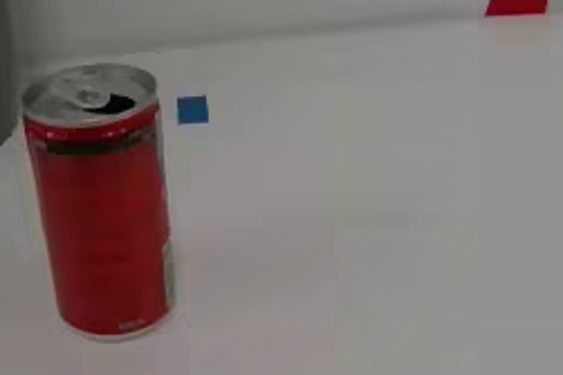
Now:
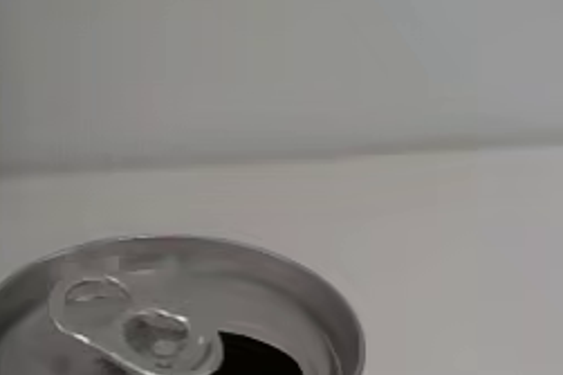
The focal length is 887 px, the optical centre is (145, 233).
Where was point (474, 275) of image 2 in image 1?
[350, 107]
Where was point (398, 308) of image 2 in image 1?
[294, 127]
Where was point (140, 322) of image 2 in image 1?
[83, 91]
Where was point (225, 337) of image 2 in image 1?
[112, 95]
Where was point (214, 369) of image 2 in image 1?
[105, 104]
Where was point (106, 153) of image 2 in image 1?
[130, 43]
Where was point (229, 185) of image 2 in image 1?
[211, 60]
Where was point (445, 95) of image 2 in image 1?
out of view
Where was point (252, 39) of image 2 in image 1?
out of view
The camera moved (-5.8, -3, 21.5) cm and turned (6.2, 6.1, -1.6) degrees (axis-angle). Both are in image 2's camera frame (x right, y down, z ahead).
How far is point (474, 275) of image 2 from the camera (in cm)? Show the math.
Match in image 1: (350, 107)
Lens distortion: small
With the camera's turn undone = (350, 107) rotated by (-6.2, -6.1, 1.6) degrees = (253, 210)
Shift in x = 253 - 474 = -221 px
Pixels from centre = 253 - 145 = 108 px
Depth = (focal length * move right - pixels from centre * move ahead) / shift = (887 * (-5.8) - 108 * 21.5) / (-221) = (-5144.6 - 2322) / (-221) = -7466.6 / (-221) = 33.8 cm
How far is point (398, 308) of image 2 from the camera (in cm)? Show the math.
Match in image 1: (294, 127)
Lens distortion: small
With the camera's turn undone = (294, 127) rotated by (-6.2, -6.1, 1.6) degrees = (199, 227)
Shift in x = 199 - 398 = -199 px
Pixels from centre = 199 - 145 = 54 px
Depth = (focal length * move right - pixels from centre * move ahead) / shift = (887 * (-5.8) - 54 * 21.5) / (-199) = (-5144.6 - 1161) / (-199) = -6305.6 / (-199) = 31.7 cm
